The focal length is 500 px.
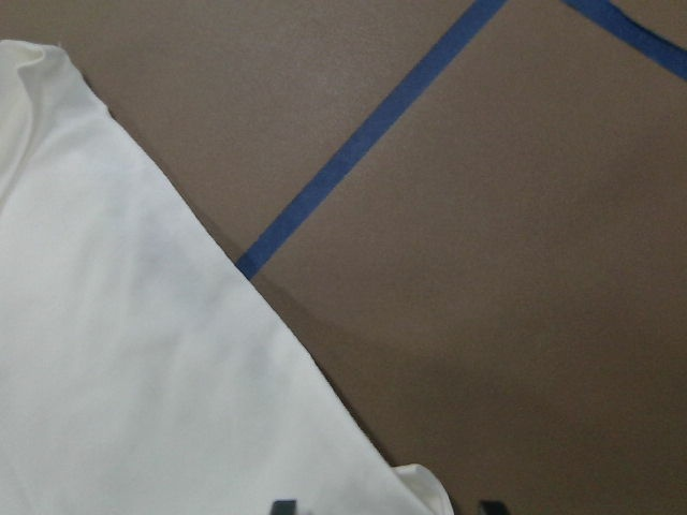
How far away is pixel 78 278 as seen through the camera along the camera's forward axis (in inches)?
8.76

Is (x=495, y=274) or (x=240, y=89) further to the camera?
(x=240, y=89)

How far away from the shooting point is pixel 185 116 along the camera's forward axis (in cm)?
22.9

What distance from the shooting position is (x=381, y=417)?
0.600 ft

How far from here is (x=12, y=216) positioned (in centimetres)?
24.1

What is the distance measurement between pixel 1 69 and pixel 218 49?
4.96 inches

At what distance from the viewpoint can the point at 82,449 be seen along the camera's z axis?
8.19 inches

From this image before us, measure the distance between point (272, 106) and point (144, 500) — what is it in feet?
0.559

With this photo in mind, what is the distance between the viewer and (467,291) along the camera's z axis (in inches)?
7.23

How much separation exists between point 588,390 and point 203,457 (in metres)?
0.143

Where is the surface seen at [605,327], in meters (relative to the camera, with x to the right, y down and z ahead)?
(0.090, 0.025, 0.170)

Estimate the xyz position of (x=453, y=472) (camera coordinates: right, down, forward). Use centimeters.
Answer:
(3.8, 7.6, 17.3)

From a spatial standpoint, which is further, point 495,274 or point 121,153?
point 121,153

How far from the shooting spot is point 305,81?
8.50 inches

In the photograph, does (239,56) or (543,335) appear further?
(239,56)

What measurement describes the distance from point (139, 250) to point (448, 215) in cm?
13.3

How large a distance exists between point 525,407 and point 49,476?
19.8 centimetres

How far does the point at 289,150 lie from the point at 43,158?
126 millimetres

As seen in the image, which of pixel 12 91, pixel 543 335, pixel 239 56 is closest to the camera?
pixel 543 335

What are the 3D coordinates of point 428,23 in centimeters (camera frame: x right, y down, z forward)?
(3.5, -9.7, 20.6)

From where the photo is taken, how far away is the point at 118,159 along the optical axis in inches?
9.00

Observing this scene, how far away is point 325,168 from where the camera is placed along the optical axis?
0.207 m

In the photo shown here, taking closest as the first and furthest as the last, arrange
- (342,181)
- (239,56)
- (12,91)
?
1. (342,181)
2. (239,56)
3. (12,91)
